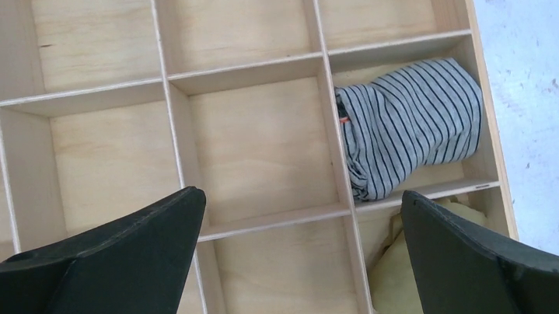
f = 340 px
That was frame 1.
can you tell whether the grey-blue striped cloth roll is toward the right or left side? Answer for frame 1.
Right
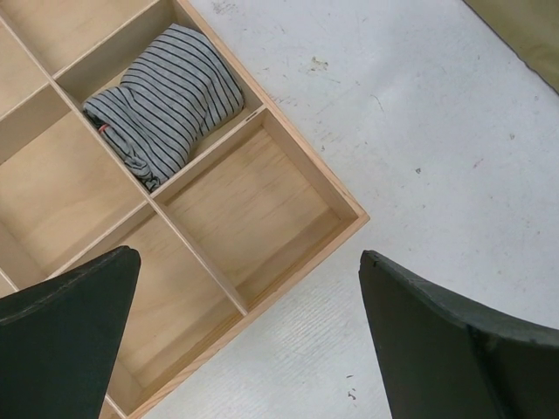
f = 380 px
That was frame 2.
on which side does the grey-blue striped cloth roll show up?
Left
